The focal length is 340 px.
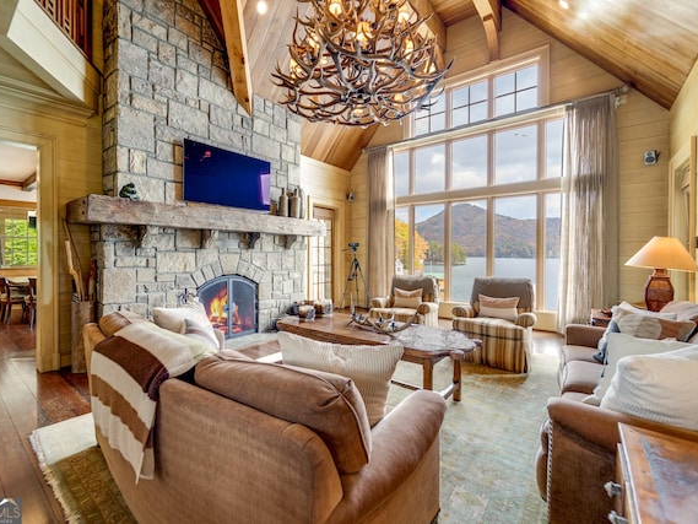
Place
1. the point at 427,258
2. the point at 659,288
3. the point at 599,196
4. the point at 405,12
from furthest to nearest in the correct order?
the point at 427,258, the point at 599,196, the point at 659,288, the point at 405,12

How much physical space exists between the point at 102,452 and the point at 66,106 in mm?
3384

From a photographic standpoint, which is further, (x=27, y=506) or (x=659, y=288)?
(x=659, y=288)

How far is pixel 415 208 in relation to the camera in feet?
22.2

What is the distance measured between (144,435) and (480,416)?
7.40 ft

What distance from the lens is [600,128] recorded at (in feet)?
15.7

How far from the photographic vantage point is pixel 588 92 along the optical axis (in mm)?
4940

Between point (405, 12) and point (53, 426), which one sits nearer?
point (53, 426)

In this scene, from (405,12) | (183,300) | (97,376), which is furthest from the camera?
(183,300)

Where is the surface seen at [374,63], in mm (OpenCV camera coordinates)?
(174, -1376, 2370)

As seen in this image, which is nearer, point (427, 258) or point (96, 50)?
point (96, 50)

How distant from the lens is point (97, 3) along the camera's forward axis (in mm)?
3554

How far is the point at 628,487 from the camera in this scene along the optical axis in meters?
0.94

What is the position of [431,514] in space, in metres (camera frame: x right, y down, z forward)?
(0.36, 1.11, 1.52)

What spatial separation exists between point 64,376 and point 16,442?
4.30ft

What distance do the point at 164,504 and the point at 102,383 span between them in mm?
629

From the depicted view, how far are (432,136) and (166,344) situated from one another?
19.9 feet

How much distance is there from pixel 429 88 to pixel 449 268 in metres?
4.04

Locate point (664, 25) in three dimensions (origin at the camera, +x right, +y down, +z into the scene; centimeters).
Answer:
(268, -202, 301)

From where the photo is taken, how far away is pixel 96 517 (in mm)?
1522

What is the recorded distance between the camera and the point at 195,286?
13.5 ft

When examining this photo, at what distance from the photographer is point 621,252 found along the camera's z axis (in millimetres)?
4809

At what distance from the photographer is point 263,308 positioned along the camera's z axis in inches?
196
